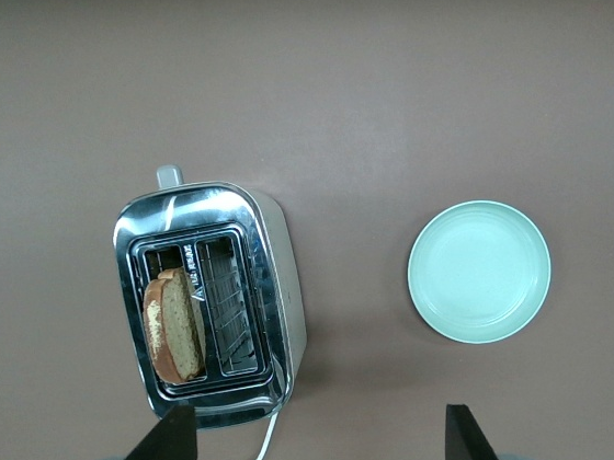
To be placed on the bread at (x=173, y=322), does the toaster have to go down or up in the frame?
=> down
If we want the gripper farther from the toaster, do we nudge it right or left?
=> right
hey, is the bread to the right of the gripper right now? True or false?
=> false
Does a forward move of 540 millimeters leave the gripper's fingertips short of the bread? True or false?
=> false
